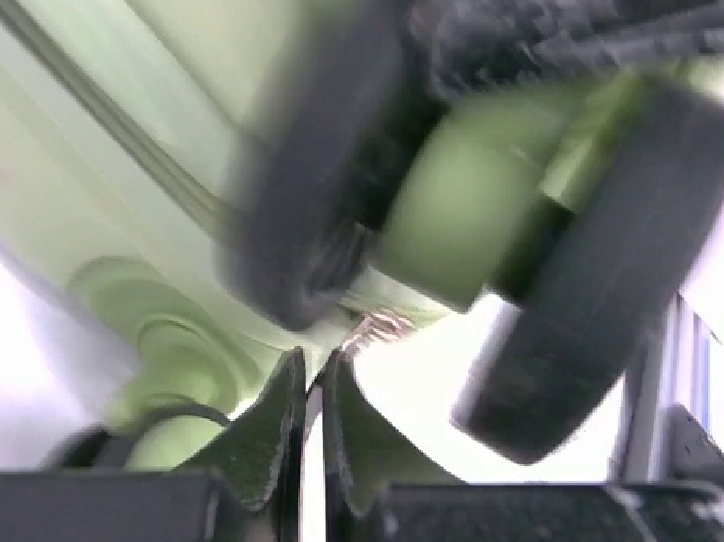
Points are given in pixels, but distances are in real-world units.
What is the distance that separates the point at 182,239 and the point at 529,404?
0.11 meters

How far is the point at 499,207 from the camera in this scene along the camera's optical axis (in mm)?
80

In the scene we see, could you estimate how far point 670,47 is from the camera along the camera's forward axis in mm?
73

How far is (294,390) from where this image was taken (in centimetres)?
11.5

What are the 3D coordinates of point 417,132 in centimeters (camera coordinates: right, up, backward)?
(0.7, 1.7, -7.7)

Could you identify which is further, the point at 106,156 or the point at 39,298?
the point at 39,298

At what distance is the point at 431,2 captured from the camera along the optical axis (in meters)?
0.07

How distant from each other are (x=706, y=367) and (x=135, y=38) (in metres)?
0.65

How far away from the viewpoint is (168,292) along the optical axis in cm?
17.9

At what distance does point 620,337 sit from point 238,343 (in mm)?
132

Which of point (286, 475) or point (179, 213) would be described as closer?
point (286, 475)

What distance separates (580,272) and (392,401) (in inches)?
10.28

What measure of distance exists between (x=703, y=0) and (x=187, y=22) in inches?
3.75

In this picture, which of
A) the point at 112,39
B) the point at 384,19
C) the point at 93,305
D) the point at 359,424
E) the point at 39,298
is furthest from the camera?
the point at 39,298

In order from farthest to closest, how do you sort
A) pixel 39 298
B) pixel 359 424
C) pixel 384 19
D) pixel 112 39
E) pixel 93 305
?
pixel 39 298
pixel 93 305
pixel 112 39
pixel 359 424
pixel 384 19

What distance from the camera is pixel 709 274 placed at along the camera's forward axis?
26.69 inches

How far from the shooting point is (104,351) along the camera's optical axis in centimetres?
22.9

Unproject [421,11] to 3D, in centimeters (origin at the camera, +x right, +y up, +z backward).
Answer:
(0.6, 2.7, -6.5)

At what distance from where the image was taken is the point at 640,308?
64 millimetres

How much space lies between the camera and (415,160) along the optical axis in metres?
0.08

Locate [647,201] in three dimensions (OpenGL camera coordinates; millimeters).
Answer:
(29, 7, -63)
